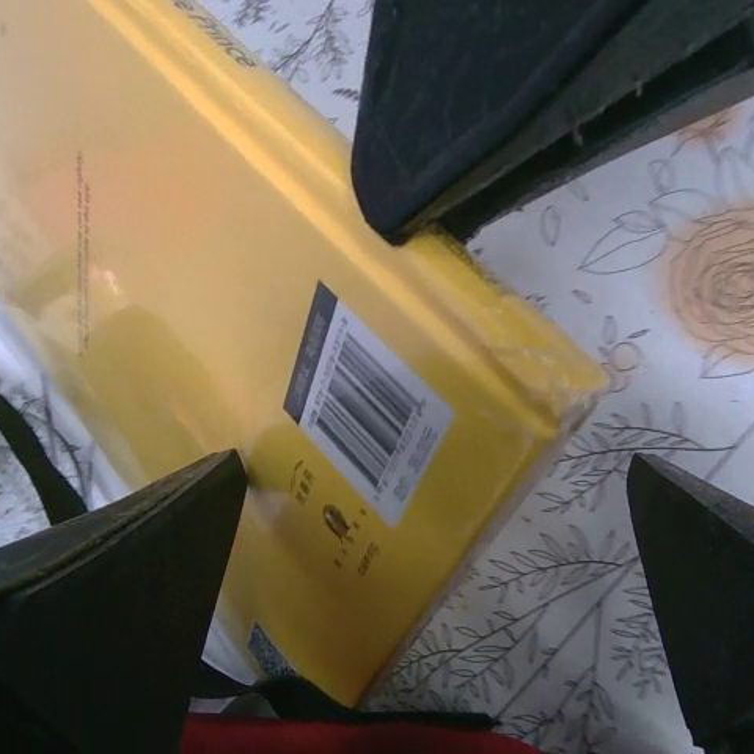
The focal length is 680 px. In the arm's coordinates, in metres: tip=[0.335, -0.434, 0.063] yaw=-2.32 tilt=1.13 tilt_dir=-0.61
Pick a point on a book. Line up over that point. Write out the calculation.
Book: at (208, 267)
Going straight down, the gripper lands at: (426, 469)
Gap right in the image ≈ -0.030 m
Gap up in the image ≈ 0.035 m
Image right, in the arm's axes = (cos(yaw), sin(yaw)) = (cos(-2.32), sin(-2.32)) = (-0.681, -0.732)
Image up, in the arm's axes = (-sin(yaw), cos(yaw)) = (0.732, -0.681)
Move = gap right × image right + gap up × image up = -0.030 × (-0.681, -0.732) + 0.035 × (0.732, -0.681) = (0.046, -0.002) m
New position = tip + move = (0.335, -0.434) + (0.046, -0.002) = (0.381, -0.436) m
Length of the move = √(0.046² + (-0.002)²) = 0.046 m
Lined up before moving (within 0.02 m)? 0.046 ≥ 0.02, so no
